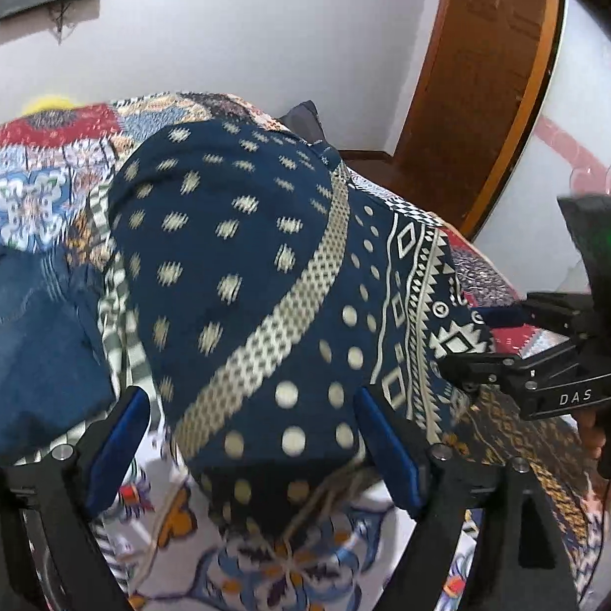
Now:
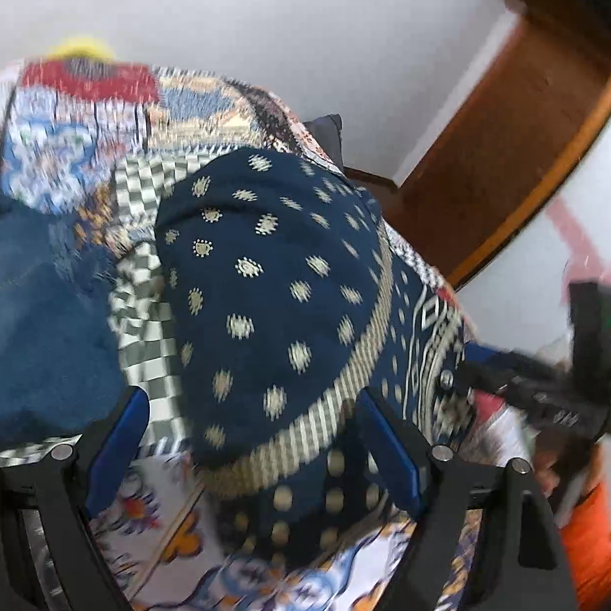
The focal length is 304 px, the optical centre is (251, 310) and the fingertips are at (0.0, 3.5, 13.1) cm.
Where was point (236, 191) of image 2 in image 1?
[160, 163]
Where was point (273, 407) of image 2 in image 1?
[208, 343]
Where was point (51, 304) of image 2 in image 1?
[44, 322]
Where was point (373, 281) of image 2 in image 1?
[319, 211]
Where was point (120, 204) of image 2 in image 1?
[97, 224]
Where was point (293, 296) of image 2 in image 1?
[218, 235]
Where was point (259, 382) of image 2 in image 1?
[195, 323]
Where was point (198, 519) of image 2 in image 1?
[189, 496]
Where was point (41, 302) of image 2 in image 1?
[36, 325]
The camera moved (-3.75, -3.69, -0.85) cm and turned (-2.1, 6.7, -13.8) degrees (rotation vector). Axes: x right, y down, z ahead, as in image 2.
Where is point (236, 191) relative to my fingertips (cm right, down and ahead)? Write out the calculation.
Match in image 1: (160, 163)
Lens distortion: too large to triangulate
Depth by eye ≈ 15.1 cm
Right of the camera ≈ -0.8 cm
Down from the camera ≈ -6.2 cm
From the fingertips = (right, down, depth) − fingertips = (-0.8, -6.2, 15.1) − (0.0, 3.5, 13.1) = (-0.8, -9.7, 2.0) cm
Between the fingers? no
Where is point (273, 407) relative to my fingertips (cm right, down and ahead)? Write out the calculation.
Match in image 1: (208, 343)
Lens distortion: small
With the camera's turn undone = (208, 343) rotated by (2.1, -6.7, 13.8) degrees = (166, 317)
Disparity in x = 166 − 273 = -107 px
Pixels from centre = 166 − 251 = -85 px
Depth = (focal length × move right − pixels from centre × move ahead) ÷ disparity = (304 × (-3.75) − (-85) × (-0.85)) ÷ (-107) = (-1140 − 72.25) ÷ (-107) = -1212.25 ÷ (-107) = 11.3 cm
Right of the camera = (x − centre x) × depth ÷ focal length = (273 − 251) × 11.3 ÷ 304 = 0.8 cm
Down from the camera = (y − centre y) × depth ÷ focal length = (407 − 310) × 11.3 ÷ 304 = 3.6 cm
From the fingertips = (right, down, depth) − fingertips = (0.8, 3.6, 11.3) − (0.0, 3.5, 13.1) = (0.8, 0.1, -1.8) cm
Between the fingers? yes
